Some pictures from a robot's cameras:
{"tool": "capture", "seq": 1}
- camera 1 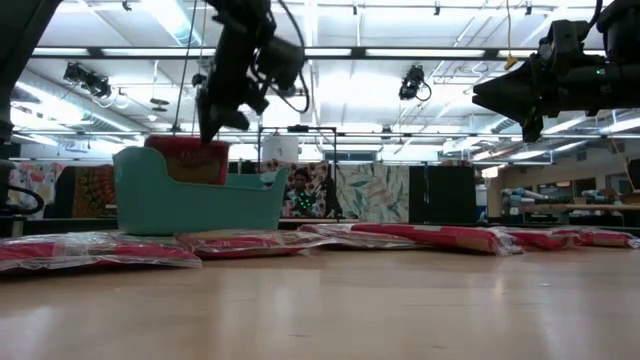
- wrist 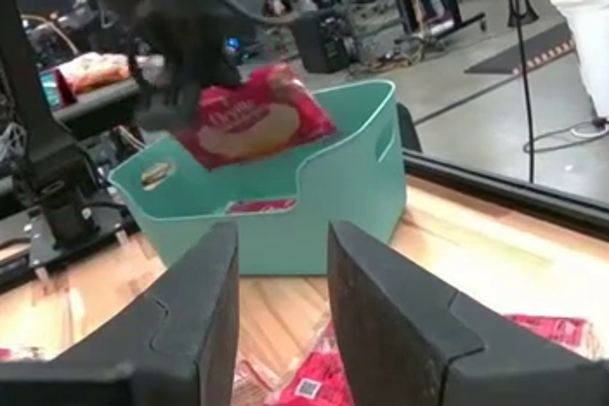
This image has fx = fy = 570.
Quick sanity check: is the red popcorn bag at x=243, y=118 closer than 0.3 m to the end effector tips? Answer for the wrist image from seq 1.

No.

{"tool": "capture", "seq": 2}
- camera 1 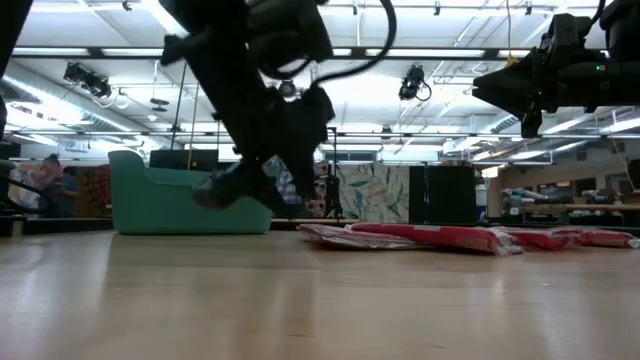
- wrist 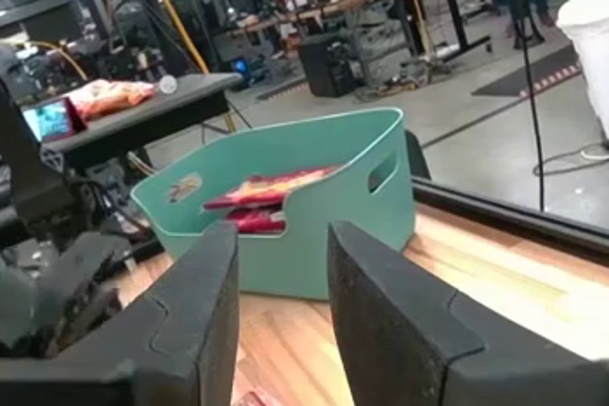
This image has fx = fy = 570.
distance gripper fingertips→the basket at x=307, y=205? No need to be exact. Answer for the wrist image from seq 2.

Around 0.35 m.

